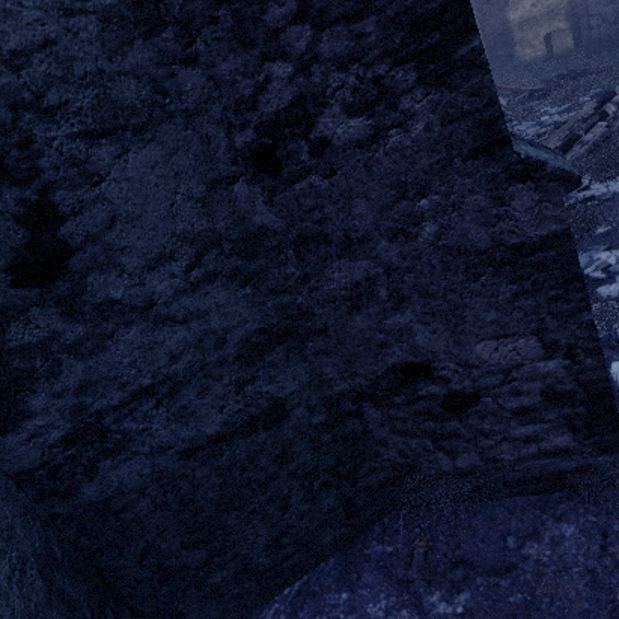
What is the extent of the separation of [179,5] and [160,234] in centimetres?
115

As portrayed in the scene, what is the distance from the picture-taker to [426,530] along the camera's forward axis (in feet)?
11.1

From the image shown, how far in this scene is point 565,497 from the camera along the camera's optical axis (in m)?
3.31

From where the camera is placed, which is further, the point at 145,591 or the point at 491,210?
the point at 145,591

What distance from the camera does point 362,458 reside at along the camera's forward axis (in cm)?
362

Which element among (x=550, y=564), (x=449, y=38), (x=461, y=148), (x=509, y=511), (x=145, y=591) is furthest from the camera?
(x=509, y=511)

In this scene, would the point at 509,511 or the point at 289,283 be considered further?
the point at 509,511

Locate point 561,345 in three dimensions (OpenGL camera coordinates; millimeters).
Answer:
(1507, -221, -2847)

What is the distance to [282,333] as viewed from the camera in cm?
317

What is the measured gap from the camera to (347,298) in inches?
119

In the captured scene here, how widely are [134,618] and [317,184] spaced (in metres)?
2.97

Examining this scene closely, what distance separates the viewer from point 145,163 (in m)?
2.68

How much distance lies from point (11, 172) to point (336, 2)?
1792 mm

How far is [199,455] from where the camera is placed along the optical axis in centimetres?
313

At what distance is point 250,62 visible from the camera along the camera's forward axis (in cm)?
254

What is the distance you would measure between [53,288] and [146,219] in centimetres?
62

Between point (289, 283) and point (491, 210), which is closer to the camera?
point (491, 210)

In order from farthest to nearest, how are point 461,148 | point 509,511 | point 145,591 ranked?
1. point 509,511
2. point 145,591
3. point 461,148

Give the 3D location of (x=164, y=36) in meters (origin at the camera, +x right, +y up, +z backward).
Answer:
(-0.75, 1.41, -2.57)

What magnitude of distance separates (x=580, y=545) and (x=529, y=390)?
104cm

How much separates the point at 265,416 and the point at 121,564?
4.32ft

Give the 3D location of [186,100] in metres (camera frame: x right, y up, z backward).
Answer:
(-0.67, 1.13, -2.69)

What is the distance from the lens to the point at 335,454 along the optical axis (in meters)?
3.52
